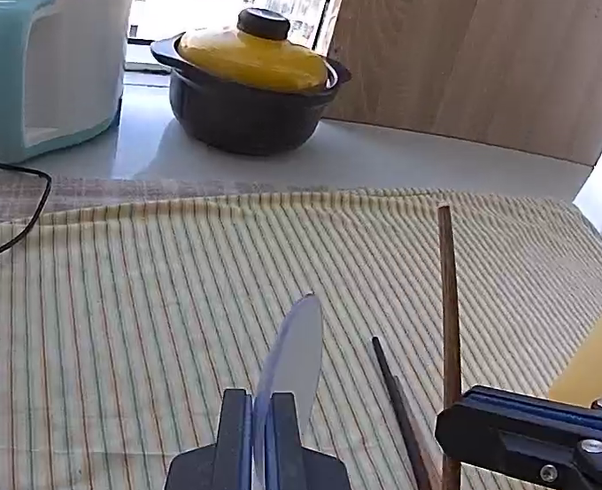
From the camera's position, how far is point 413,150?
0.641 meters

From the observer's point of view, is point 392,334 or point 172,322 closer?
point 172,322

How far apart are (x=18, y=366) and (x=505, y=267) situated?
1.339 feet

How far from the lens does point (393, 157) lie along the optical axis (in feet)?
1.984

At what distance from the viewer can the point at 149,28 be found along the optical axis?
60.6 cm

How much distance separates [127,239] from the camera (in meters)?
0.365

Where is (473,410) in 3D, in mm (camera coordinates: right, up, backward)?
(51, -48, -150)

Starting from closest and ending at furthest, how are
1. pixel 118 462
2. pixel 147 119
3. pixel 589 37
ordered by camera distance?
pixel 118 462
pixel 147 119
pixel 589 37

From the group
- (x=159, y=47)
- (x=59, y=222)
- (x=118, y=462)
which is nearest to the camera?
(x=118, y=462)

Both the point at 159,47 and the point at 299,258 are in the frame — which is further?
the point at 159,47

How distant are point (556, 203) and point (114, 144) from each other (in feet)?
1.669

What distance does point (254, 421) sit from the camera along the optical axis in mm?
118

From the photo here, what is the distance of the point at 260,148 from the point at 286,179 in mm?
38

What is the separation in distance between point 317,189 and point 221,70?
13.7cm

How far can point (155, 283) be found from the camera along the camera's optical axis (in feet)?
1.113

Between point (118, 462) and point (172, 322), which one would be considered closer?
point (118, 462)

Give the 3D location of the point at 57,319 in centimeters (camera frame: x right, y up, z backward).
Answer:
(-13.9, -4.2, -29.2)

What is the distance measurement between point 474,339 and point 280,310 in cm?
14.9

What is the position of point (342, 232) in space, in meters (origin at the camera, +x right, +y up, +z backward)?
(0.034, 0.010, -0.447)

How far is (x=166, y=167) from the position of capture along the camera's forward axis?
46.0 centimetres

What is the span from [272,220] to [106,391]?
0.678 feet

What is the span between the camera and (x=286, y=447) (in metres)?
0.102

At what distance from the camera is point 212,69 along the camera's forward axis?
1.509 feet
